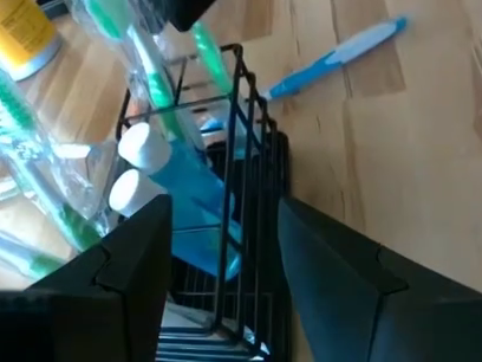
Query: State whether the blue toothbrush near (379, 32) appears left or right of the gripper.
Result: right
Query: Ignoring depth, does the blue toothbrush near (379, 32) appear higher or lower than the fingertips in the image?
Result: higher
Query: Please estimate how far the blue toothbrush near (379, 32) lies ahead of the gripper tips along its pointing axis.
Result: 21.9 cm
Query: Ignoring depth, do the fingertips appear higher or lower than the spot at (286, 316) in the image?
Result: higher
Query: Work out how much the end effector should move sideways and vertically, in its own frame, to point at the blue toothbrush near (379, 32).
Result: right by 14.0 cm and up by 4.2 cm
